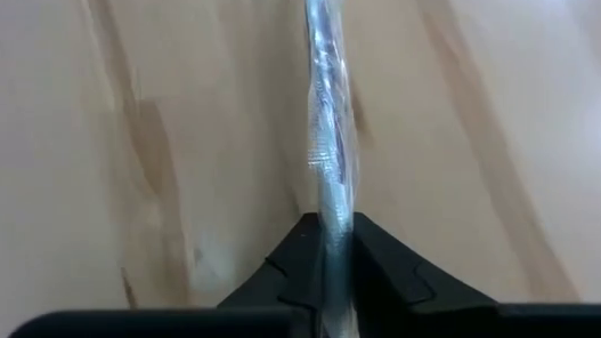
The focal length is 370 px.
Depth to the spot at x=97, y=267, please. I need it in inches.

Roughly 4.4 in

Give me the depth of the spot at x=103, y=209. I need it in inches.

Roughly 4.5 in

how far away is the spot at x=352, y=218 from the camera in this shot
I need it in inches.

Roughly 4.0 in

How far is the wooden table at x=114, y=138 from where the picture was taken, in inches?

Roughly 4.7 in

